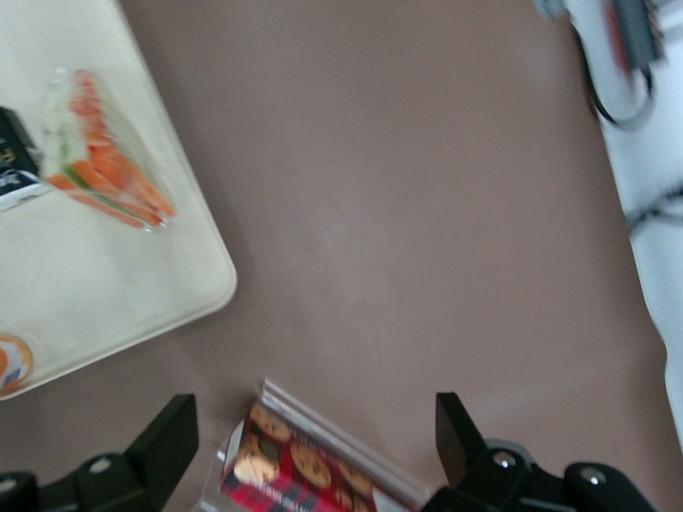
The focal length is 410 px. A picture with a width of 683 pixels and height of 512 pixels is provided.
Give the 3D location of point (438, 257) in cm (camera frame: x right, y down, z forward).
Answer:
(10.1, 0.1, 45.2)

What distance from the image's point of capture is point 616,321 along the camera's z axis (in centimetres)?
49.8

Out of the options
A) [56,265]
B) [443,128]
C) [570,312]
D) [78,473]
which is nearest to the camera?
[78,473]

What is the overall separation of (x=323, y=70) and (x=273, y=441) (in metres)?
0.358

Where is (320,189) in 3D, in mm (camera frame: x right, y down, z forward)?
(-26, -69, 424)

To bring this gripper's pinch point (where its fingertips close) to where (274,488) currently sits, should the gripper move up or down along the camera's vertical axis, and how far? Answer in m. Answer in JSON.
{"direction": "down", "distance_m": 0.131}

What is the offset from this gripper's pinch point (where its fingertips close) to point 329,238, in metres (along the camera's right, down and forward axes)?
(-0.008, -0.072, 0.275)

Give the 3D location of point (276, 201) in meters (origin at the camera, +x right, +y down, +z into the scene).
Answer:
(-0.070, -0.056, 0.417)

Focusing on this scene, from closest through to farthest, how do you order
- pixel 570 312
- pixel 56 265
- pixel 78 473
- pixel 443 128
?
pixel 78 473 → pixel 56 265 → pixel 443 128 → pixel 570 312

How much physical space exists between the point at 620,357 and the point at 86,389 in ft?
1.977

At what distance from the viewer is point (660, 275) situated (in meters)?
0.484

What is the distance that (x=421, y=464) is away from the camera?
46.9 cm

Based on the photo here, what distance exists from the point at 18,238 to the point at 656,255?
2.225ft

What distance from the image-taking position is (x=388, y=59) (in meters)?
0.424

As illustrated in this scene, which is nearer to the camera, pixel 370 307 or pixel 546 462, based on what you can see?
pixel 370 307

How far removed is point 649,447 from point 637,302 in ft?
0.631

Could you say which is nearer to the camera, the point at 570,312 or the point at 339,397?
the point at 339,397

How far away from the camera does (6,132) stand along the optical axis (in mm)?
345

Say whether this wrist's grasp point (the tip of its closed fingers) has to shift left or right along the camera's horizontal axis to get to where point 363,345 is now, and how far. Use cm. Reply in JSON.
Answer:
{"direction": "right", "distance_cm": 2.8}

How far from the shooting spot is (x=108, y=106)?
0.364 m

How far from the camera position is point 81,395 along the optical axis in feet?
1.307

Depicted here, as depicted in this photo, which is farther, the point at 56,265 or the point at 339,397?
the point at 339,397

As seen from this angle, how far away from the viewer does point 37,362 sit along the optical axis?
0.385m

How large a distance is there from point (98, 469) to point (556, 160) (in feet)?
1.647

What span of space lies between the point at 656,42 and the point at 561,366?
0.367 meters

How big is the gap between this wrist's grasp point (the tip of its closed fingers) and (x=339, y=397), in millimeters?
307

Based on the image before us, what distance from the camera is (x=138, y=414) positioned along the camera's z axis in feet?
1.344
